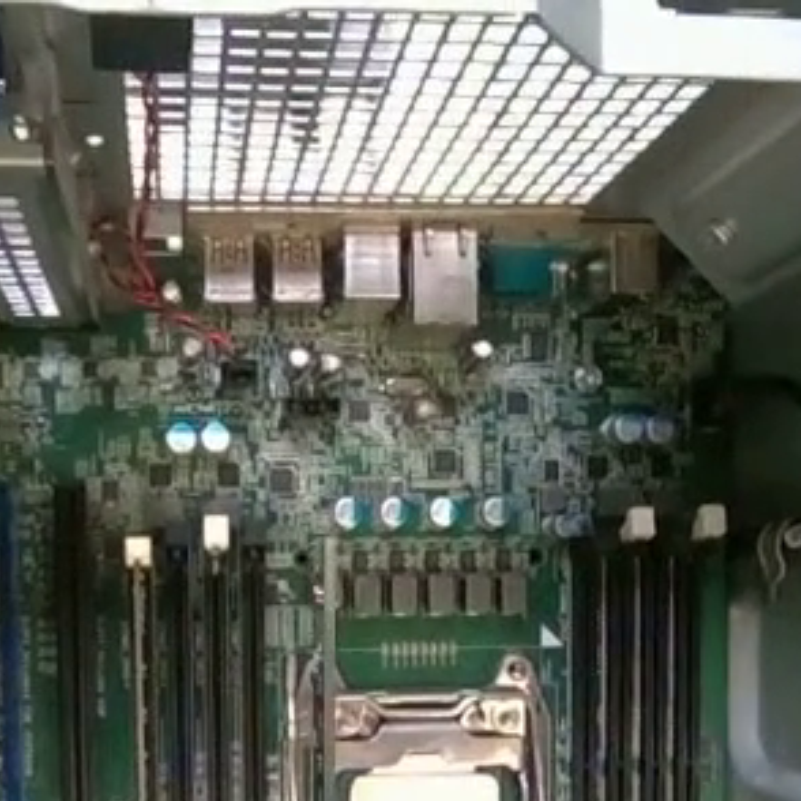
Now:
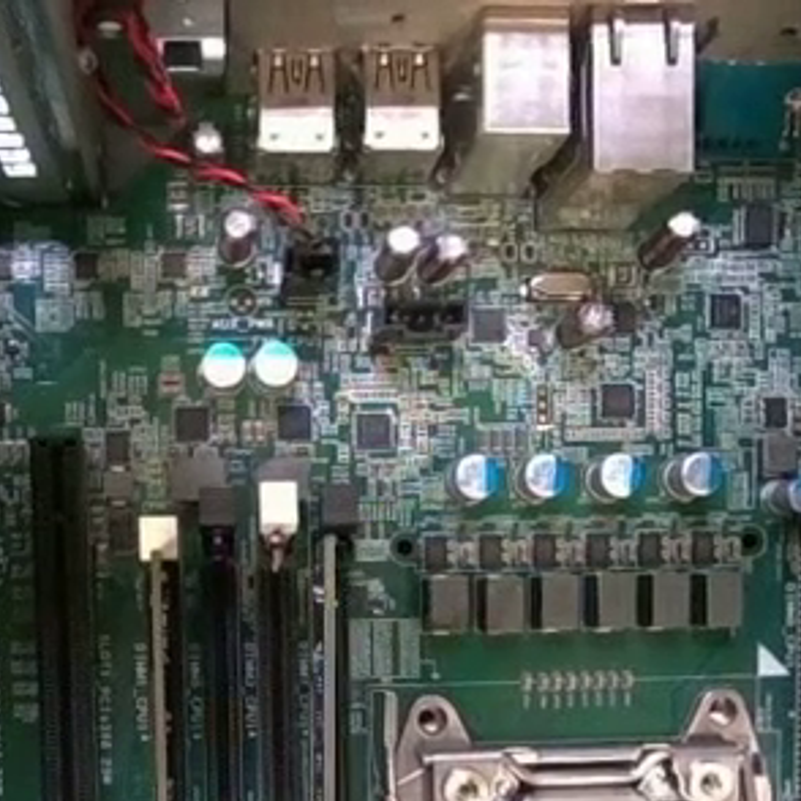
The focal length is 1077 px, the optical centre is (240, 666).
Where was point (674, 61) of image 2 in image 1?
[464, 255]
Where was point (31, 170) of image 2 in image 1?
[56, 311]
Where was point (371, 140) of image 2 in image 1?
[277, 295]
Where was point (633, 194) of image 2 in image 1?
[446, 332]
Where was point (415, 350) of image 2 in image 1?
[309, 426]
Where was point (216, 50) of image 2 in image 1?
[177, 243]
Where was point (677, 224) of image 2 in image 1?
[478, 348]
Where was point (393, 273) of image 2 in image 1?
[294, 376]
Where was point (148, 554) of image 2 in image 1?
[131, 562]
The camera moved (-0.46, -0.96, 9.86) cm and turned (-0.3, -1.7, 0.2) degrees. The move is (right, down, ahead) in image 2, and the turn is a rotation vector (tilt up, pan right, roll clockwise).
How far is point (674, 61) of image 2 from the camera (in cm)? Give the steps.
Match in image 1: (464, 255)
Lens distortion: too large to triangulate
Estimated depth ≈ 16.7 cm
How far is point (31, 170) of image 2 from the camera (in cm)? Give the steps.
Match in image 1: (56, 311)
Lens distortion: small
Corrected for the turn = (56, 311) rotated by (0.3, 1.7, -0.2) degrees = (87, 307)
Parallax in y = 307 - 170 = 137 px
Pixels from centre = 307 - 666 = -359 px
Depth = (focal length × move down - pixels from centre × move ahead) / parallax = (1077 × (-0.96) - (-359) × 9.86) / 137 = (-1033.92 - (-3539.74)) / 137 = 2505.82 / 137 = 18.3 cm
